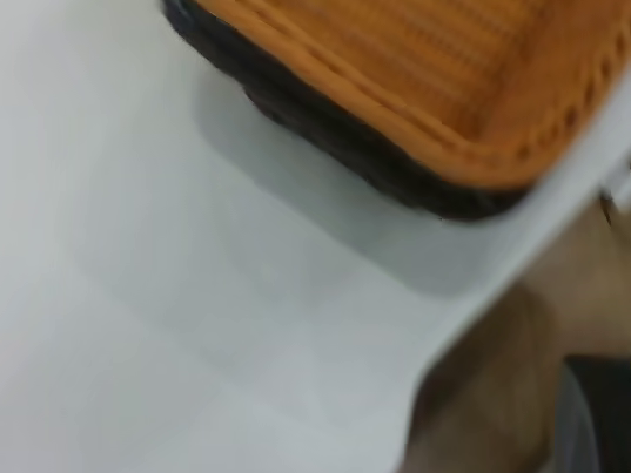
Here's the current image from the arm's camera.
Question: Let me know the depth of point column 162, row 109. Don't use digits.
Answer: forty-four centimetres

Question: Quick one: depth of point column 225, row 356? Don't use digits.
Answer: thirty-nine centimetres

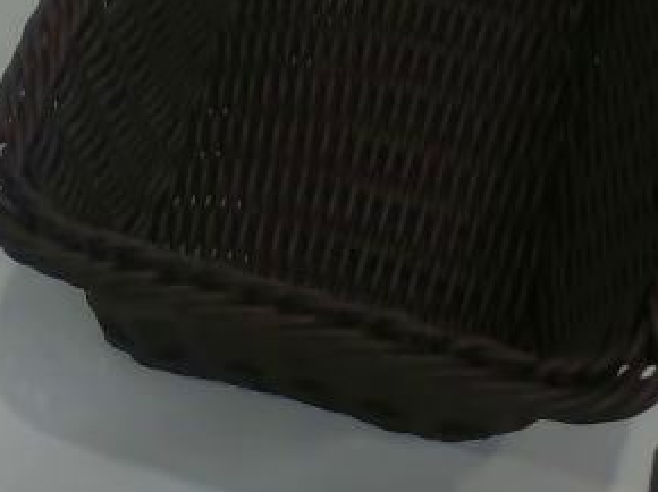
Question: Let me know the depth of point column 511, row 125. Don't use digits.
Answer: fifty-one centimetres

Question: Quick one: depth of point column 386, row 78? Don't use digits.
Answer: fifty-two centimetres

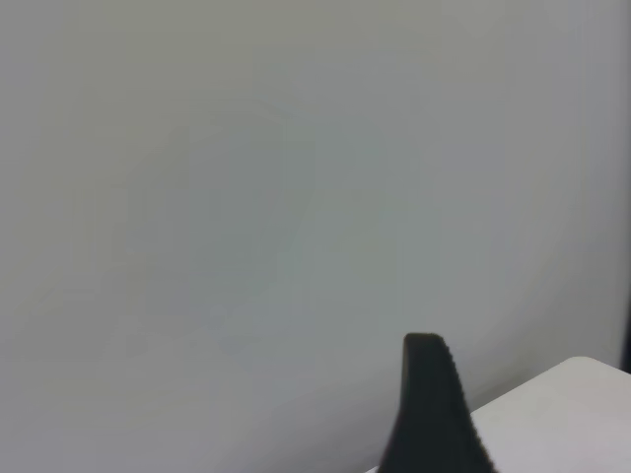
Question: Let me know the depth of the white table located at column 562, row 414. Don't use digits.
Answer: ninety-one centimetres

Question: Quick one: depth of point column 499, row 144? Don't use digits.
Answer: eighty-one centimetres

